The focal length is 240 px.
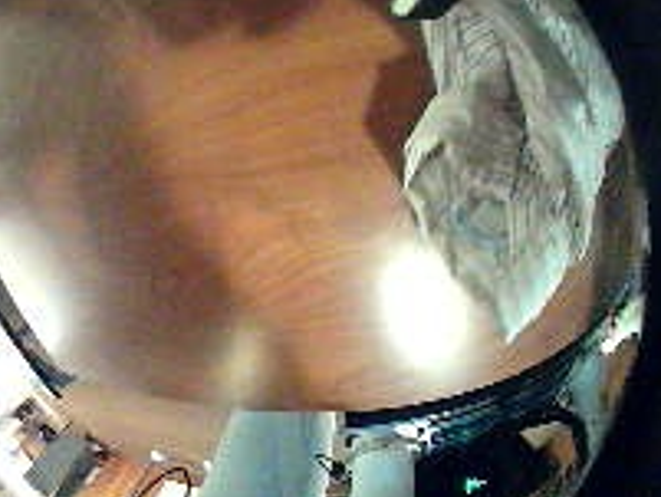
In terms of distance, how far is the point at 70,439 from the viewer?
7.394 ft

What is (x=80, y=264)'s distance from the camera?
0.463ft

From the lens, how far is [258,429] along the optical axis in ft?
2.766

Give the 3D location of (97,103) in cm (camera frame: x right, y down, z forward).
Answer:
(-13.7, -10.0, 9.3)

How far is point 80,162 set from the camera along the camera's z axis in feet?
0.350

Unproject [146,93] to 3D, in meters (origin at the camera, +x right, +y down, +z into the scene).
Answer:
(-0.096, -0.094, 0.099)

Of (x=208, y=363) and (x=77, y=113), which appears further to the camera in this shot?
(x=208, y=363)

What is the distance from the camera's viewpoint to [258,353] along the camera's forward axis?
0.604 feet

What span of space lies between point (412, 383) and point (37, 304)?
1.473 feet

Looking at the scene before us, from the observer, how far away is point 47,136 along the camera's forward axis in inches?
3.59

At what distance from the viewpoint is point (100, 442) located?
8.368ft

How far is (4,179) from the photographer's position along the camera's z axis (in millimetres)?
91

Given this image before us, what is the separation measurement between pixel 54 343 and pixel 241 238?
383 mm

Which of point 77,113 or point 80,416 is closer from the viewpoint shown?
point 77,113

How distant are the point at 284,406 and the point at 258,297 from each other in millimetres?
131

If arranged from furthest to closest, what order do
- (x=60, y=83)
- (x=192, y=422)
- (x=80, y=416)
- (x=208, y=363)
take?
(x=80, y=416), (x=192, y=422), (x=208, y=363), (x=60, y=83)

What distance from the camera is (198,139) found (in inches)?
4.54

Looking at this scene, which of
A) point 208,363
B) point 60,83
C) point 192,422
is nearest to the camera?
point 60,83

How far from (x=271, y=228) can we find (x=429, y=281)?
0.338 ft

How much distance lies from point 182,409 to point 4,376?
18.376ft

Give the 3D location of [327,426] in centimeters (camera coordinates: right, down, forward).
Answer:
(5.6, 76.8, 99.0)

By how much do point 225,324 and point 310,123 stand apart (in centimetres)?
14.9
